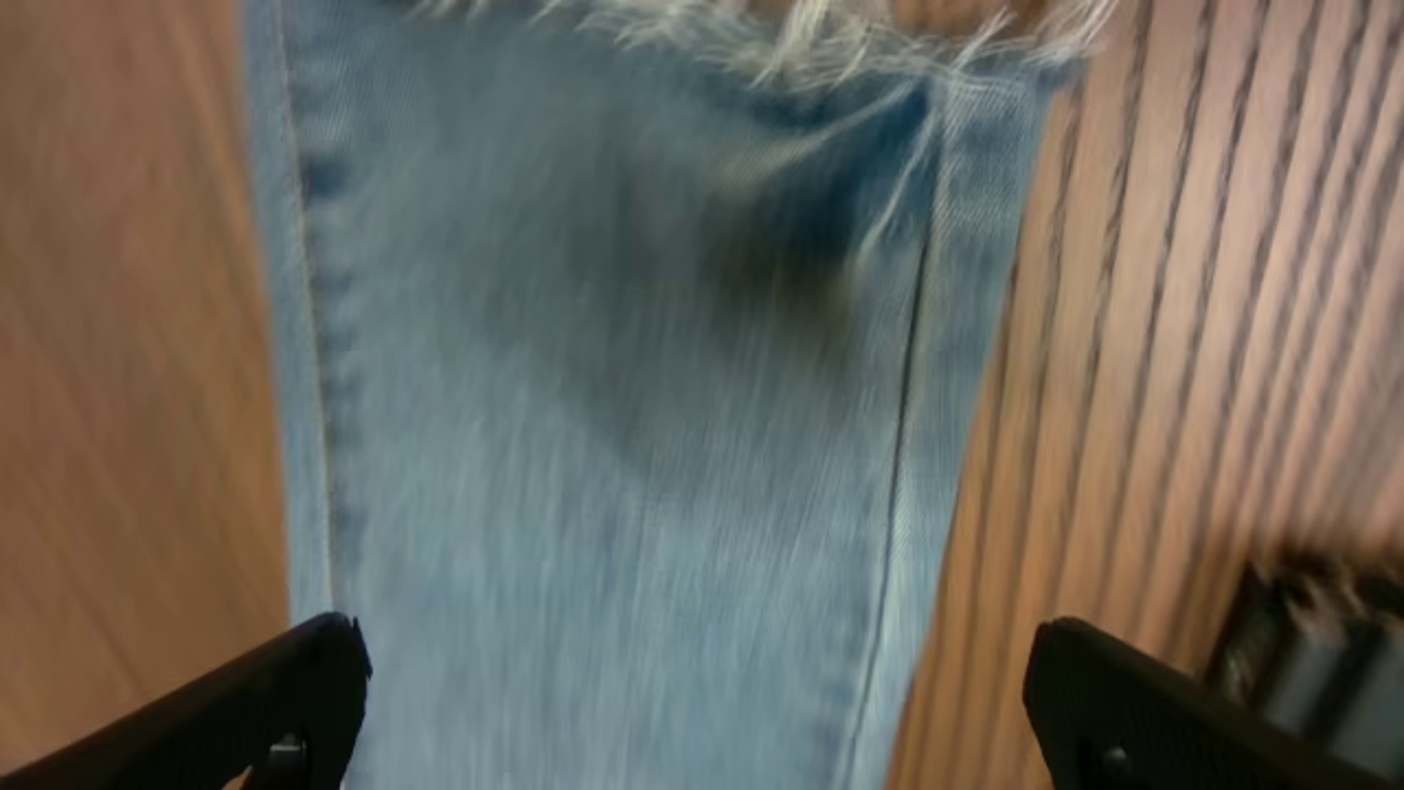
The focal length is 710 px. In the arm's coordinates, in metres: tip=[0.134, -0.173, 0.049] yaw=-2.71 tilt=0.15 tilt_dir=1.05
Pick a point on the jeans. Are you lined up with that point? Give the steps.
Jeans: at (641, 238)
Spot straight below the gripper: (730, 430)
Error right in the image ≈ -0.016 m
Error up in the image ≈ 0.038 m
Image right, in the arm's axes = (cos(yaw), sin(yaw)) = (cos(-2.71), sin(-2.71)) = (-0.908, -0.418)
Image up, in the arm's axes = (-sin(yaw), cos(yaw)) = (0.418, -0.908)
Move = error right × image right + error up × image up = -0.016 × (-0.908, -0.418) + 0.038 × (0.418, -0.908) = (0.030, -0.028) m
Target = tip + move = (0.134, -0.173) + (0.030, -0.028) = (0.164, -0.201) m
Distance to move = √(0.030² + (-0.028)²) = 0.041 m
Lined up (within 0.02 m)? 0.041 ≥ 0.02, so no
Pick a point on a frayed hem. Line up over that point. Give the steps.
Frayed hem: at (836, 42)
Spot straight below the gripper: (730, 430)
Error right in the image ≈ 0.015 m
Error up in the image ≈ 0.070 m
Image right, in the arm's axes = (cos(yaw), sin(yaw)) = (cos(-2.71), sin(-2.71)) = (-0.908, -0.418)
Image up, in the arm's axes = (-sin(yaw), cos(yaw)) = (0.418, -0.908)
Move = error right × image right + error up × image up = 0.015 × (-0.908, -0.418) + 0.070 × (0.418, -0.908) = (0.016, -0.070) m
Target = tip + move = (0.134, -0.173) + (0.016, -0.070) = (0.150, -0.243) m
Distance to move = √(0.016² + (-0.070)²) = 0.072 m
Already lined up (within 0.02 m)? 0.072 ≥ 0.02, so no
